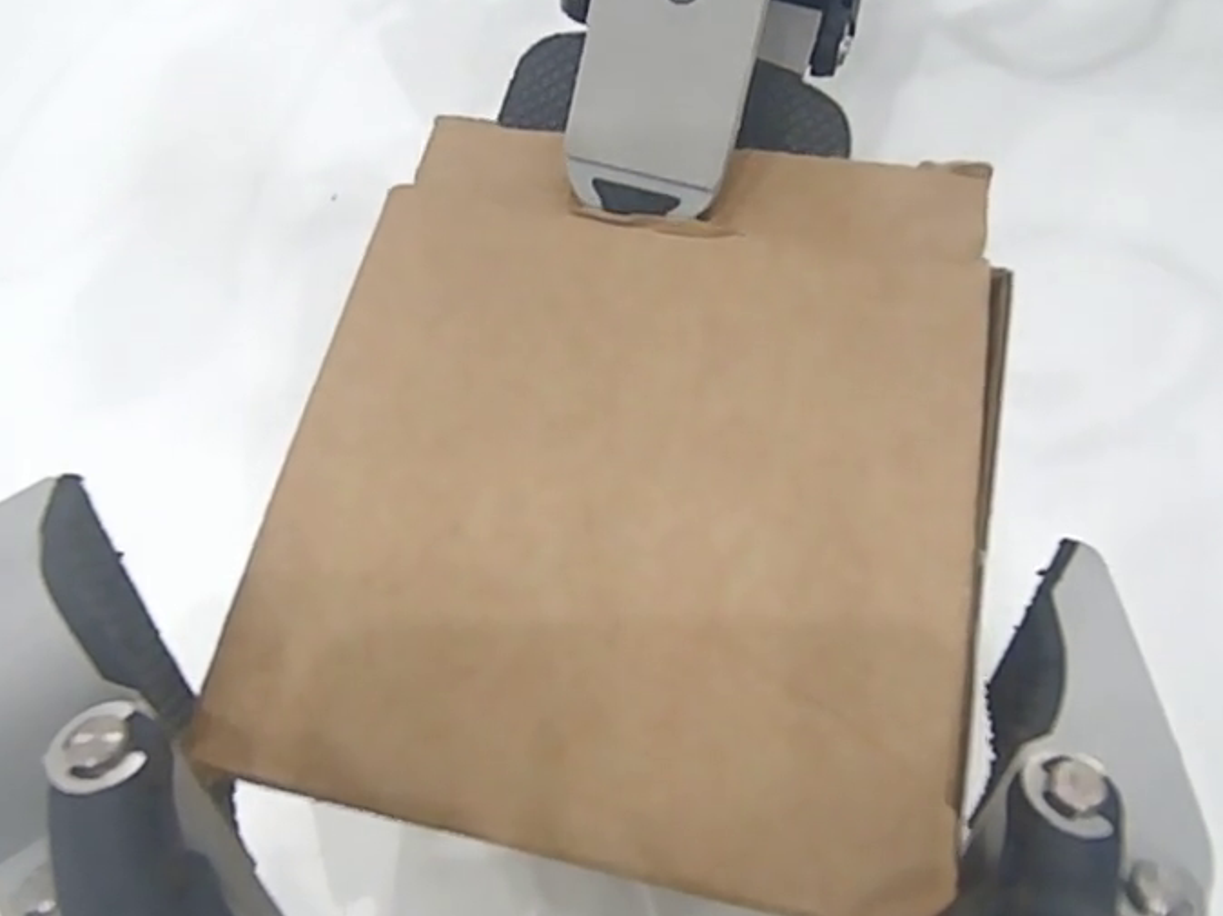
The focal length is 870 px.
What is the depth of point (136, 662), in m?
0.09
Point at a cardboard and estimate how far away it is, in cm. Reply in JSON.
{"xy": [617, 565], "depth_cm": 9.4}
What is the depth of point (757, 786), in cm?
8.7
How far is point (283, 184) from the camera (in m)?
0.23
